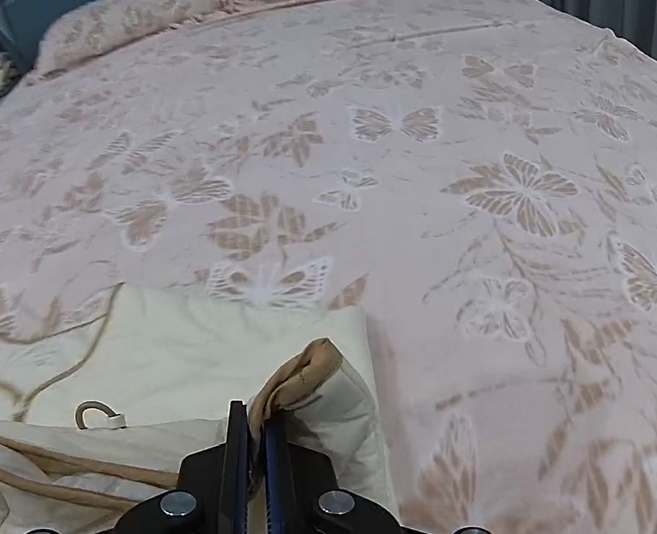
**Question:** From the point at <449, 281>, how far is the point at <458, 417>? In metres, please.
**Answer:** Roughly 0.118 m.

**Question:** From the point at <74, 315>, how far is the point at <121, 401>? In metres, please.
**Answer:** Roughly 0.152 m.

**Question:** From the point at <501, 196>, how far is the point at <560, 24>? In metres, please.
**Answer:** Roughly 0.797 m.

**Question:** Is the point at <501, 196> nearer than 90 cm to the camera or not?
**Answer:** Yep.

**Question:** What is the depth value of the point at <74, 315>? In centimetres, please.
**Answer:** Roughly 37.5 cm.

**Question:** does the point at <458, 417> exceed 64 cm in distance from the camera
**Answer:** Nope.

